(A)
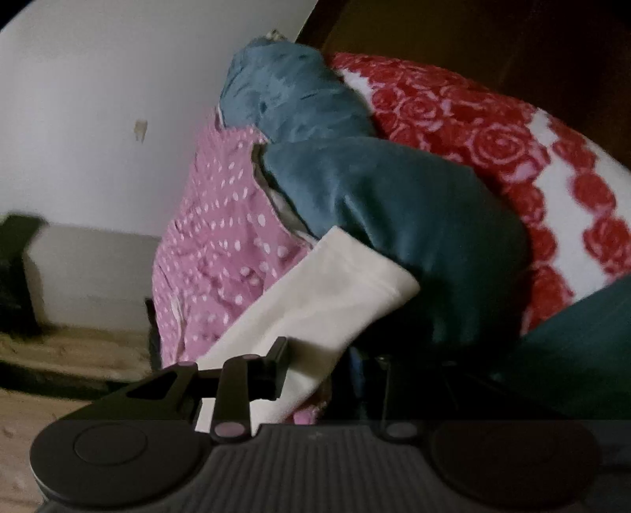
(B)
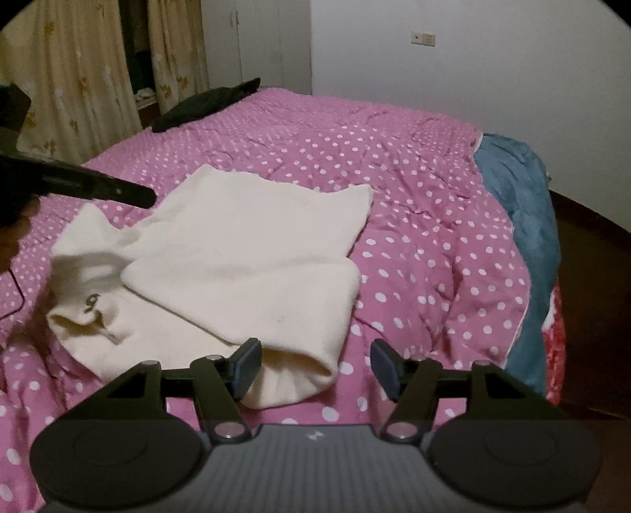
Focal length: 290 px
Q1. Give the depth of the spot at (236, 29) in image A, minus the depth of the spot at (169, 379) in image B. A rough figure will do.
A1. 132 centimeters

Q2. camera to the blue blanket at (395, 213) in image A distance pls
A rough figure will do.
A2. 17 centimeters

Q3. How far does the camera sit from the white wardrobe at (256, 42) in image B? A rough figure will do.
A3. 157 centimeters

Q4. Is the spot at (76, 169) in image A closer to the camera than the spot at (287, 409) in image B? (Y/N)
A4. N

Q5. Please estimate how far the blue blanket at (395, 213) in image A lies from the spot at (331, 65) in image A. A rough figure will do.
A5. 38 centimeters

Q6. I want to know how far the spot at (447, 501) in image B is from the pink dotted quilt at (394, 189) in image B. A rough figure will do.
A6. 42 centimeters

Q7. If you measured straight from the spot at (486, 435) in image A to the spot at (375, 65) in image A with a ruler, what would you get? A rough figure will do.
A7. 43 centimeters

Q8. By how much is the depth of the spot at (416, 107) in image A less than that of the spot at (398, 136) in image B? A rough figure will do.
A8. 47 centimeters

